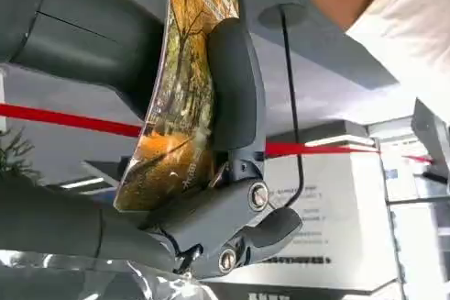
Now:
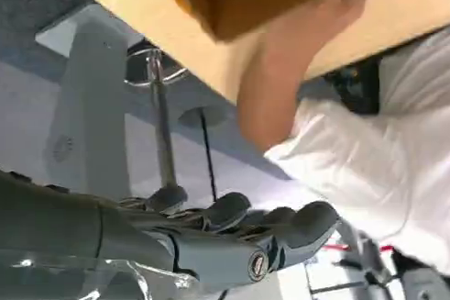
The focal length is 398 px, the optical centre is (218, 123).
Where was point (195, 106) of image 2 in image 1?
[275, 4]
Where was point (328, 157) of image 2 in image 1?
[428, 23]
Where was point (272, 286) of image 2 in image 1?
[347, 194]
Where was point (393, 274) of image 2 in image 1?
out of view
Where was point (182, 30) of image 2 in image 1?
out of view
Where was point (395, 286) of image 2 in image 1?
out of view
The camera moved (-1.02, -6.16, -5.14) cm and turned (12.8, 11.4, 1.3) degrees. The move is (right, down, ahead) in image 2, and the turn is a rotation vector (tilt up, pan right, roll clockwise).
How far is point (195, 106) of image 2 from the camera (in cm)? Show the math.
In image 1: (275, 4)
Lens distortion: small
Without the rotation = (275, 4) rotated by (-12.8, -11.4, -1.3) degrees = (193, 97)
Shift in y = 97 - 106 = -9 px, too small to triangulate
Estimated depth: about 235.0 cm
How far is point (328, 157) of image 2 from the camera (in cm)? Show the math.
In image 1: (428, 23)
Lens distortion: small
Without the rotation = (428, 23) rotated by (-12.8, -11.4, -1.3) degrees = (330, 115)
Shift in y = 115 - 157 = -42 px
Pixels from centre = 115 - 123 = -8 px
Depth = (focal length * move down - pixels from centre * move ahead) / shift = (398 * (-6.16) - (-8) * (-5.14)) / (-42) = (-2451.68 - 41.12) / (-42) = -2492.8 / (-42) = 59.4 cm
